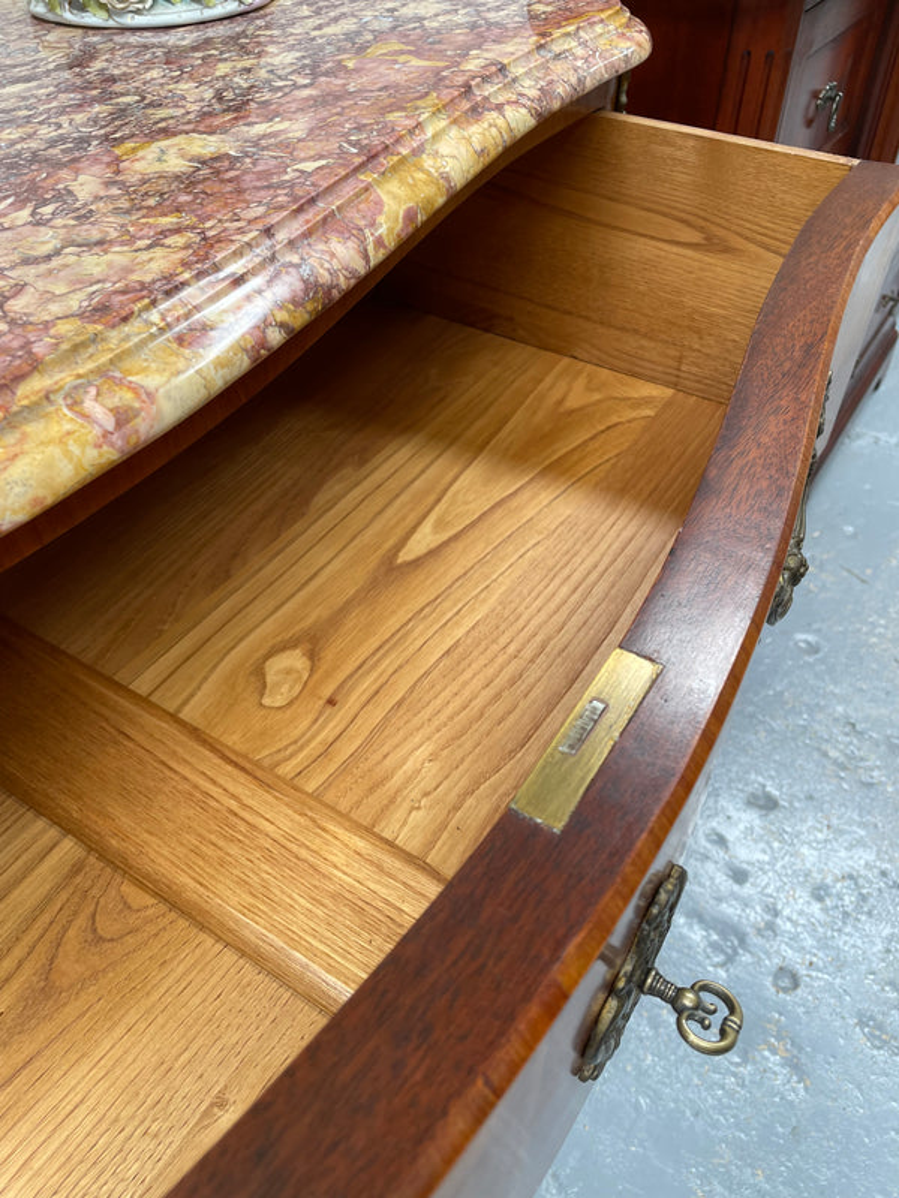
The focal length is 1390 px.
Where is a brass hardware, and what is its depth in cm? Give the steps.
Position in the image: (796, 539)
Opposite edges: (775, 623), (832, 375)
Apparent size = √((832 − 775)² + (623 − 375)²) = 254 px
True size ≈ 11.0 cm
Depth = focal length × true size ÷ apparent size = 1390 × 11.0 ÷ 254 = 60.2 cm
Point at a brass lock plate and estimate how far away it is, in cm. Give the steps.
Position in the image: (586, 739)
Opposite edges: (534, 818), (640, 656)
Apparent size = √((640 − 534)² + (818 − 656)²) = 194 px
True size ≈ 6.1 cm
Depth = focal length × true size ÷ apparent size = 1390 × 6.1 ÷ 194 = 43.7 cm
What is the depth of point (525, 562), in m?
0.74
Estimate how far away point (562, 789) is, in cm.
42.2
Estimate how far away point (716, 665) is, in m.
0.45
